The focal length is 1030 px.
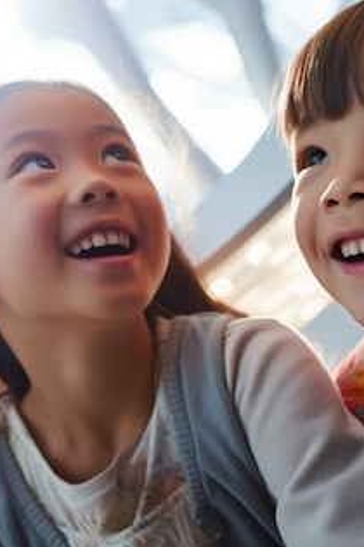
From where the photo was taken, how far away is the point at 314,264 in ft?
2.16

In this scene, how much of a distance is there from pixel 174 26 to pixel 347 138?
7.66ft

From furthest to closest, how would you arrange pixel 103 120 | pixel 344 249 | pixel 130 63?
pixel 130 63 > pixel 103 120 > pixel 344 249

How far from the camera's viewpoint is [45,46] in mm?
2019

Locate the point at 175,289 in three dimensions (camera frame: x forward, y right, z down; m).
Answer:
(0.84, 0.00, 0.01)

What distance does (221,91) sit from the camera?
234 cm

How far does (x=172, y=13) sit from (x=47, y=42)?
76 cm

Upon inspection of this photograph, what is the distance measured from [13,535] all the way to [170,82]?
1.81 meters

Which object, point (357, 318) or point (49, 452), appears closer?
point (357, 318)

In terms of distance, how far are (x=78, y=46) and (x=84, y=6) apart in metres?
0.69

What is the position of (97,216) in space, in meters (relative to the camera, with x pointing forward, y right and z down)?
(0.69, -0.06, -0.04)

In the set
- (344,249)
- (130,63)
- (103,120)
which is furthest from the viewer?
(130,63)

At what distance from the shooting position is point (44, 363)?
29.6 inches

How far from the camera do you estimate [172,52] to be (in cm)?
271

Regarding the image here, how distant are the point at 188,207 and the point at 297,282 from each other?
14cm

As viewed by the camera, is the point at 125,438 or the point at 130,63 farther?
the point at 130,63

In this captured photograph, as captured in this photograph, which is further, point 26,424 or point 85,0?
point 85,0

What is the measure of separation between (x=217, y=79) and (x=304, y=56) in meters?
1.83

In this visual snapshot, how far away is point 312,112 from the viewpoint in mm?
659

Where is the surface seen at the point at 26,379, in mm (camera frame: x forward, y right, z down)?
(825, -122, 83)

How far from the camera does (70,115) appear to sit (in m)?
0.74

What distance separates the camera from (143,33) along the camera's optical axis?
2.80 metres

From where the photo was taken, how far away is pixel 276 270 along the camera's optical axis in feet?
3.49
